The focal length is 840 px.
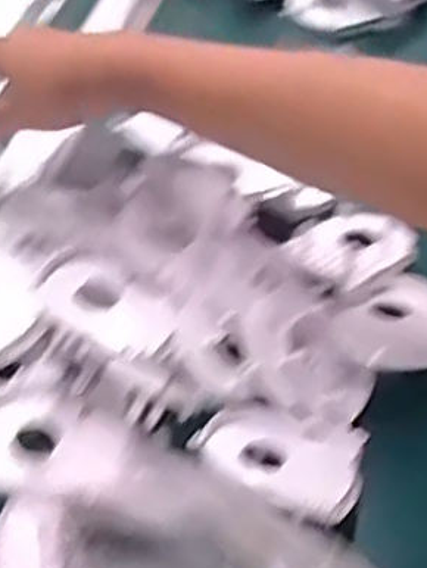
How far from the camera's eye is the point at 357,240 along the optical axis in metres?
0.533

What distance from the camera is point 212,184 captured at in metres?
0.510

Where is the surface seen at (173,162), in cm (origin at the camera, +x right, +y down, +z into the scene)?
(-2.3, -7.0, 51.7)

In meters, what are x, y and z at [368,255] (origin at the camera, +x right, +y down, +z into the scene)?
(0.096, -0.017, 0.520)

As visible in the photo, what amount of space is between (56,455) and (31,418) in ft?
0.094

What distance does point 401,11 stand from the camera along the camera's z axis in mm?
711

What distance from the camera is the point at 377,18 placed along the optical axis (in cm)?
71.1

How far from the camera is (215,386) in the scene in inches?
17.66

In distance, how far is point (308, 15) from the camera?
0.708 metres

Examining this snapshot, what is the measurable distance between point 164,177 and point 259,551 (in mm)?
231

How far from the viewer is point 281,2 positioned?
725 mm

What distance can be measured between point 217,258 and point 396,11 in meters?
0.337

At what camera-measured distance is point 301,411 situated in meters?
0.447

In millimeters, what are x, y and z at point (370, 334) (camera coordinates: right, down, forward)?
(89, 29, 472)

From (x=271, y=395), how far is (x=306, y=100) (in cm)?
15.3

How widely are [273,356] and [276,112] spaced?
0.421 ft

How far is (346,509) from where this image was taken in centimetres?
39.3
